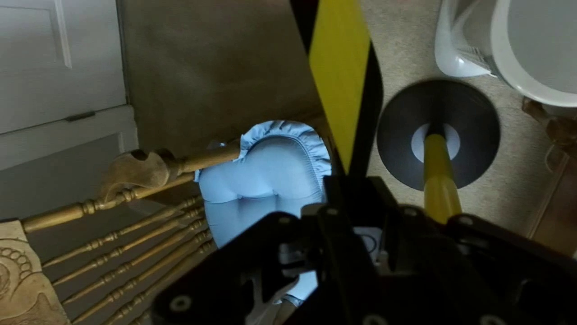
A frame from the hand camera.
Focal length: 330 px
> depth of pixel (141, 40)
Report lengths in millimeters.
It's roughly 1291 millimeters from the lens.
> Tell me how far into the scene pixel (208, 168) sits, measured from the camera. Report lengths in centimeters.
It's about 82.8 centimeters away.
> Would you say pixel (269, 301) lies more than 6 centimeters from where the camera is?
Yes
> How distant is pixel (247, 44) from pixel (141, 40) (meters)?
They're about 0.462 meters apart.
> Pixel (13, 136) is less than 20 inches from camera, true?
No
